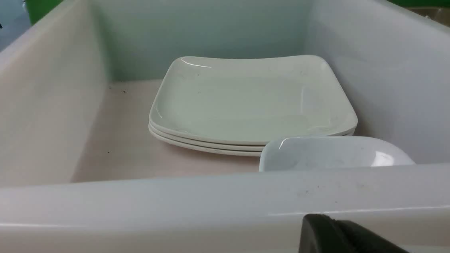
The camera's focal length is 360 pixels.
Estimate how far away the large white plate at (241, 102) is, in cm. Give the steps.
Physical span ≈ 23.6 cm
Edge pixels: (154, 102), (347, 99)
Apparent span = √((347 − 154)² + (102 − 99)²) = 193 px
Depth = focal length × physical span / apparent span = 360 × 23.6 / 193 = 44.0 cm
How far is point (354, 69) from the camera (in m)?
0.45
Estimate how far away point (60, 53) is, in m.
0.41
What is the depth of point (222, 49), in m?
0.58
